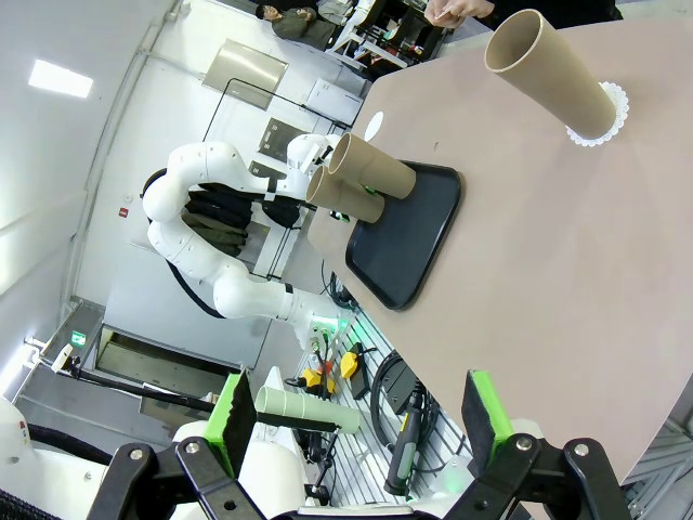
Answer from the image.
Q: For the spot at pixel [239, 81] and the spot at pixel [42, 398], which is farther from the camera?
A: the spot at pixel [239, 81]
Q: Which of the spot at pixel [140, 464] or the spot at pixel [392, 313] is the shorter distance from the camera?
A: the spot at pixel [140, 464]
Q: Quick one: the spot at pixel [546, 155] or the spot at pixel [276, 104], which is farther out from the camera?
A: the spot at pixel [276, 104]
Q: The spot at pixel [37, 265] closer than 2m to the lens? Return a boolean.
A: false
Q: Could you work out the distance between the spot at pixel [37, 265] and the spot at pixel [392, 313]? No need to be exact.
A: 3.8m
